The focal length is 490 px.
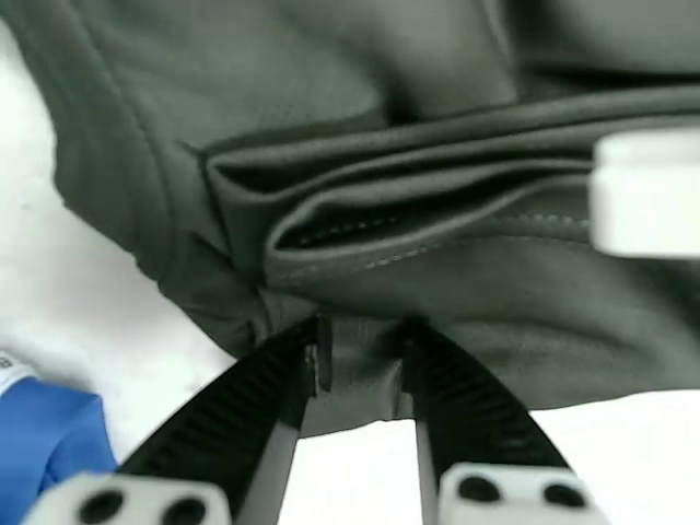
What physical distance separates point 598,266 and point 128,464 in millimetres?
115

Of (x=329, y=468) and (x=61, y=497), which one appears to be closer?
(x=61, y=497)

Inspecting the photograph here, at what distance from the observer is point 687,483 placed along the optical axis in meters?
0.170

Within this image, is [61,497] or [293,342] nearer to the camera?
[61,497]

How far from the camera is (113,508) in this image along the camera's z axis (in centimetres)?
7.3

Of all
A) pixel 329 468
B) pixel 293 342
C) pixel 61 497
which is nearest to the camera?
pixel 61 497

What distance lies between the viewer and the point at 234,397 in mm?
99

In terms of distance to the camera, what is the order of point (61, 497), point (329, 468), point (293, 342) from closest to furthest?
point (61, 497)
point (293, 342)
point (329, 468)

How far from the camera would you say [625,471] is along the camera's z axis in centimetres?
16.5

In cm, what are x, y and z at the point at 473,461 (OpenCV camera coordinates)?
(2.1, 3.3, 8.3)

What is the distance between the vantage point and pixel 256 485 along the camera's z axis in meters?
0.082

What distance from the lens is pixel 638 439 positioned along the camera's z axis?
15.6 centimetres

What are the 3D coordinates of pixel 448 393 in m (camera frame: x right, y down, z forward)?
(0.020, 0.027, 0.101)

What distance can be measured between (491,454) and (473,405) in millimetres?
14

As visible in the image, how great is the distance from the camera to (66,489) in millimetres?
73

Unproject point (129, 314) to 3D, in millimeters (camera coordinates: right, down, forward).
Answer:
(-63, 15, 141)

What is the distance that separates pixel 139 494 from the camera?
72 millimetres

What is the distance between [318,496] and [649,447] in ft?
0.357

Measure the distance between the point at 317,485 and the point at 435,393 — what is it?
0.085 metres

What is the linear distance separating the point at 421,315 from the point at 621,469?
0.094 meters

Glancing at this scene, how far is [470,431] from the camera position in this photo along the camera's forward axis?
90 millimetres
